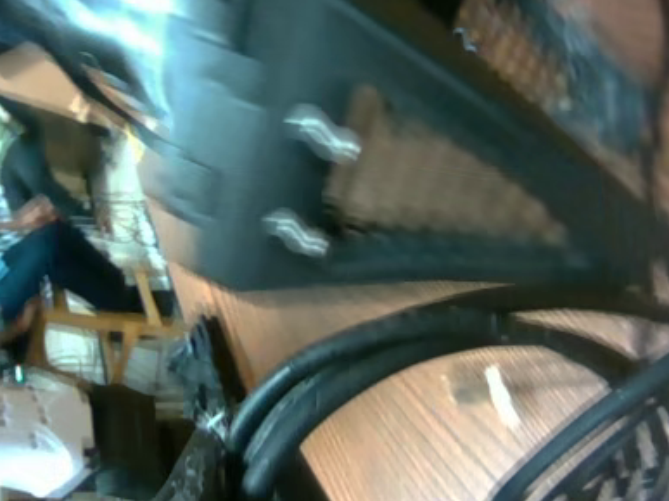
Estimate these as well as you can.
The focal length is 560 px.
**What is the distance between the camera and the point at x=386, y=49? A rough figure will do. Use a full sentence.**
Seen from the camera, the point at x=386, y=49 lies at a depth of 9 centimetres.

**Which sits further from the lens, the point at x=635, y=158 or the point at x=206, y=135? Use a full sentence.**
Of the pair the point at x=206, y=135 and the point at x=635, y=158, the one farther out is the point at x=635, y=158.

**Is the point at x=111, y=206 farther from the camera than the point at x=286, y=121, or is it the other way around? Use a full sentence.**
Seen from the camera, of the point at x=111, y=206 and the point at x=286, y=121 the further one is the point at x=111, y=206.

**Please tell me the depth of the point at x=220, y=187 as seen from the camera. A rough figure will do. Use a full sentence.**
The z-distance from the camera to the point at x=220, y=187 is 10 centimetres.

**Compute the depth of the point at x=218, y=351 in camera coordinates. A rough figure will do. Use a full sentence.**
The photo places the point at x=218, y=351 at a depth of 56 centimetres.

